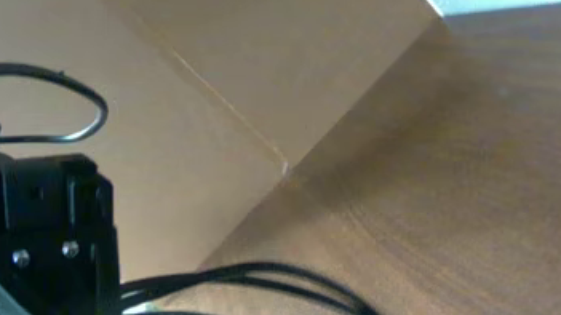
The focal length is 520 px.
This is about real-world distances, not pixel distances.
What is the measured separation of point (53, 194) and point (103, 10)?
0.77 metres

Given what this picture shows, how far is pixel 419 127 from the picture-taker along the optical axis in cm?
81.0

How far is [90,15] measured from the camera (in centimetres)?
90.3

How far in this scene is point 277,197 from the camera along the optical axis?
1.00m

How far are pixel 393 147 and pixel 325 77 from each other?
26.4 cm

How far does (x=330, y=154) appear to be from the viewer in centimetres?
96.8

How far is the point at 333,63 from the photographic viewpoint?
1024 mm

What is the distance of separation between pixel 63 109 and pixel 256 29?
38.5 centimetres

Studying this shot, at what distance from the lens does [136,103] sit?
0.95m

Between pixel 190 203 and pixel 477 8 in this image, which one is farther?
pixel 190 203

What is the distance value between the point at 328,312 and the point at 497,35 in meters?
0.50

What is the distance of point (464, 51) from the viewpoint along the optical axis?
87.8 centimetres

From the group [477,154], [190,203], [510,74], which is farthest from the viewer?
[190,203]

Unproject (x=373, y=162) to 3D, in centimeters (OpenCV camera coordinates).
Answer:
(14.2, 0.9, 83.4)

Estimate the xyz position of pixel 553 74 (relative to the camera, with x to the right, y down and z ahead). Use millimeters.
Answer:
(323, -98, 668)

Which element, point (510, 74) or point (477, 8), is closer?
point (510, 74)

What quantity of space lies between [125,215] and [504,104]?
26.45 inches

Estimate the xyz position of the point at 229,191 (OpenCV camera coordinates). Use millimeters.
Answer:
(-103, 67, 1023)

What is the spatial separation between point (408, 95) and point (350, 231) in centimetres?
29.4

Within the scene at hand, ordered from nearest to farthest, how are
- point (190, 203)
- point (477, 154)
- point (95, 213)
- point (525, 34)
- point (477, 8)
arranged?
point (95, 213)
point (477, 154)
point (525, 34)
point (477, 8)
point (190, 203)

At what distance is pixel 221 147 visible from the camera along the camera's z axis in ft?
3.29

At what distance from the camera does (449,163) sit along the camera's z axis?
0.69 metres

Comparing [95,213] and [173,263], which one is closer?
[95,213]
